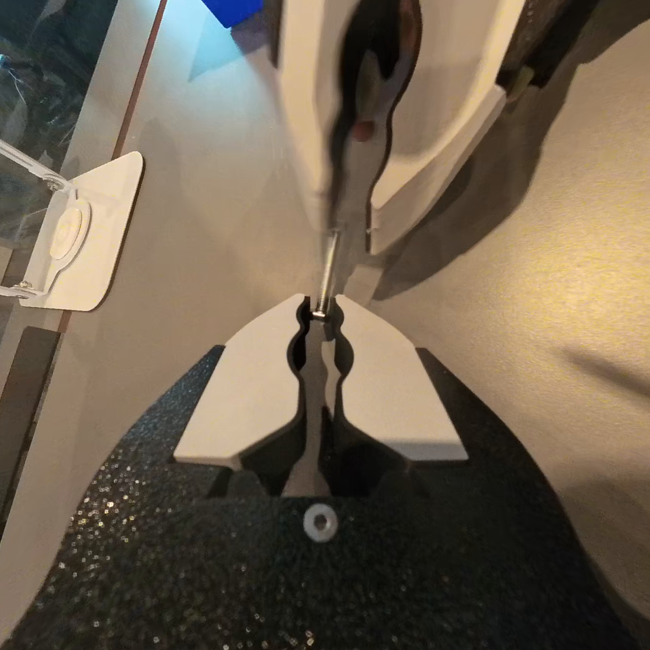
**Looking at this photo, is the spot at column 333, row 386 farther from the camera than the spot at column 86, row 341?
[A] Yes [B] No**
B

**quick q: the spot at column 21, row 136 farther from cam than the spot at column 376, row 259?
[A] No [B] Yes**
B

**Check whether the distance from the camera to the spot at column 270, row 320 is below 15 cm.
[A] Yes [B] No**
A

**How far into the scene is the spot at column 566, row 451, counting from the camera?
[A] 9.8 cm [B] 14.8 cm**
A

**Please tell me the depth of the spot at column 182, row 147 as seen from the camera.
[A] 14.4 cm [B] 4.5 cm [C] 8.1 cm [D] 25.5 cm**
D

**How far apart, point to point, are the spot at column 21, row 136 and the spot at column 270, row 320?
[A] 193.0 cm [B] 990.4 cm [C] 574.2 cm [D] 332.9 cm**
D

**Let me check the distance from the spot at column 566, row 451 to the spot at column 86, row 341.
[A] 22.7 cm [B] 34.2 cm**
B

